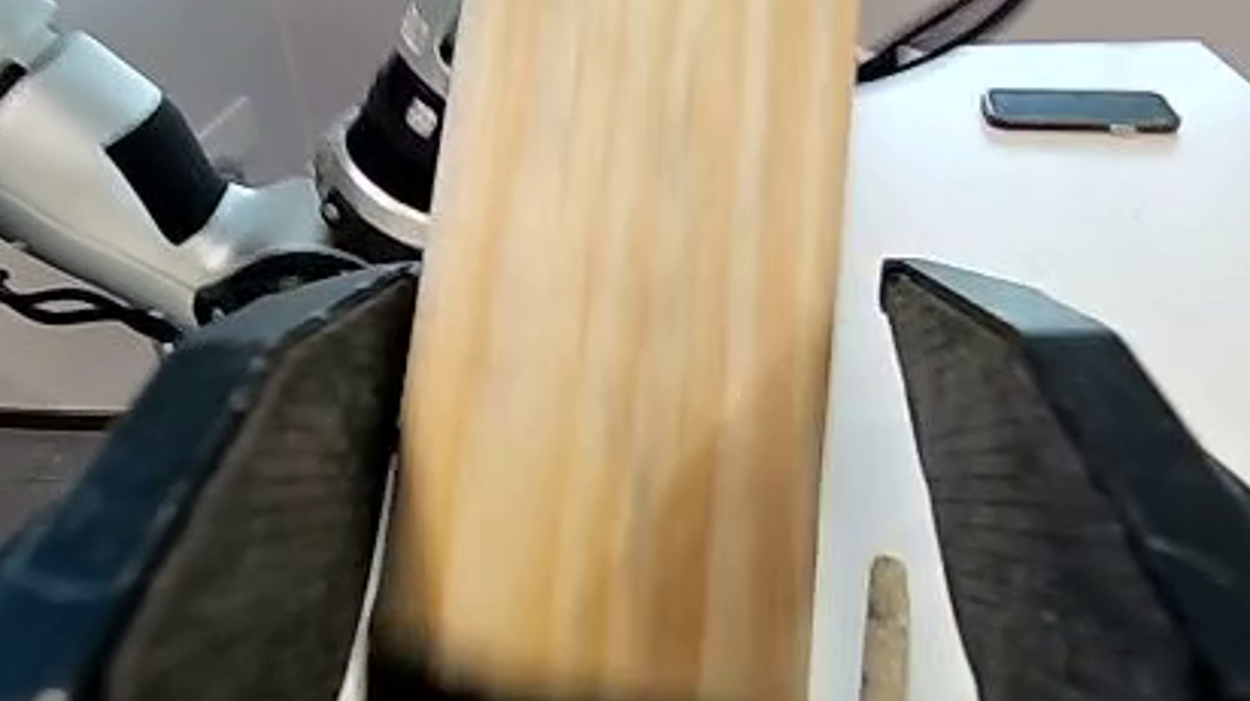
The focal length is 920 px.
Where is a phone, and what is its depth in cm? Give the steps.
Position in the image: (1005, 107)
Endpoints: (984, 107), (1175, 113)
Size in pixels = √((1175 − 984)² + (113 − 107)²) = 191 px
Actual size ≈ 16.4 cm
Distance from the camera = focal length × actual size / size in pixels = 920 × 16.4 / 191 = 79.0 cm
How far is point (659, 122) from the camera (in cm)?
9.0
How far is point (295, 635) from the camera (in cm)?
6.9
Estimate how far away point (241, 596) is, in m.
0.063
